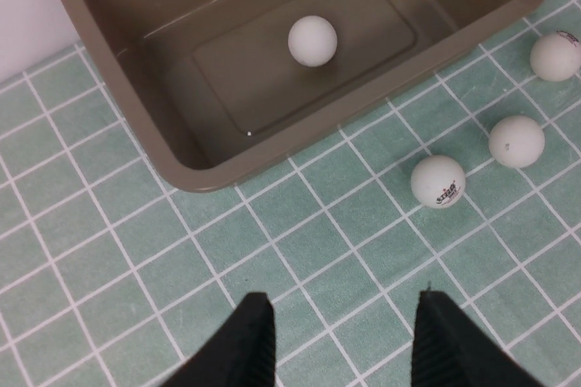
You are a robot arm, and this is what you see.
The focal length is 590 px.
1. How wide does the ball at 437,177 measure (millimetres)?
About 39 millimetres
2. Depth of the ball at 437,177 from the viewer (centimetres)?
About 42 centimetres
